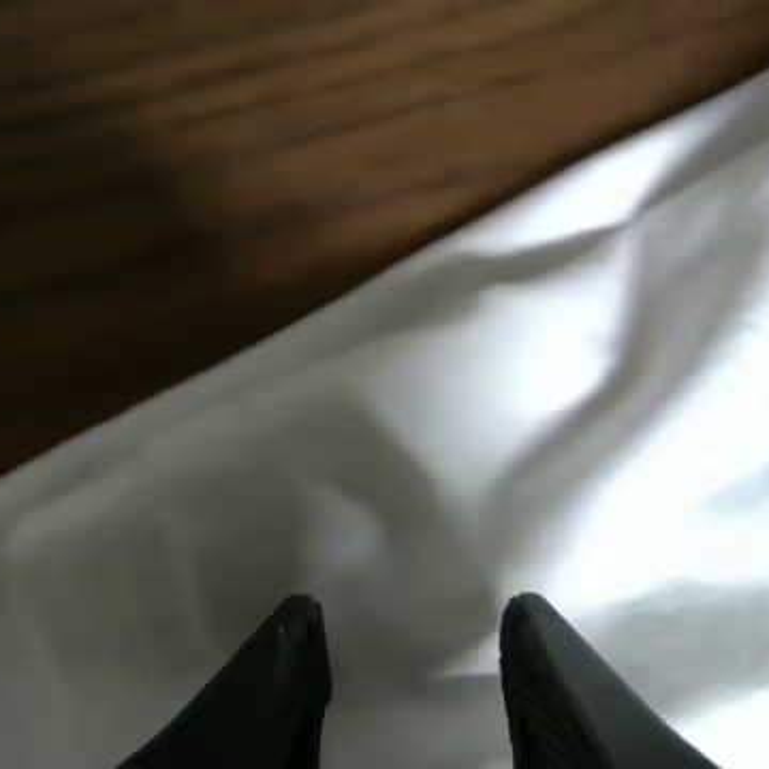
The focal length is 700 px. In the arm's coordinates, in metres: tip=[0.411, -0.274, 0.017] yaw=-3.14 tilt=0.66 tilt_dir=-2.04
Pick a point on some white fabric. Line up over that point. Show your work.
White fabric: at (650, 409)
Going straight down, the gripper lands at: (382, 612)
Gap right in the picture ≈ 0.045 m
Gap up in the picture ≈ 0.032 m
Picture right, in the arm's axes = (cos(yaw), sin(yaw)) = (cos(-3.14), sin(-3.14)) = (-1.000, -0.002)
Picture up, in the arm's axes = (-sin(yaw), cos(yaw)) = (0.002, -1.000)
Move = gap right * picture right + gap up * picture up = 0.045 * (-1.000, -0.002) + 0.032 * (0.002, -1.000) = (-0.045, -0.032) m
Goal = tip + move = (0.411, -0.274) + (-0.045, -0.032) = (0.366, -0.306) m
Distance to move = sqrt((-0.045)^2 + (-0.032)^2) = 0.055 m
Lined up already (within 0.02 m)? 0.055 >= 0.02, so no
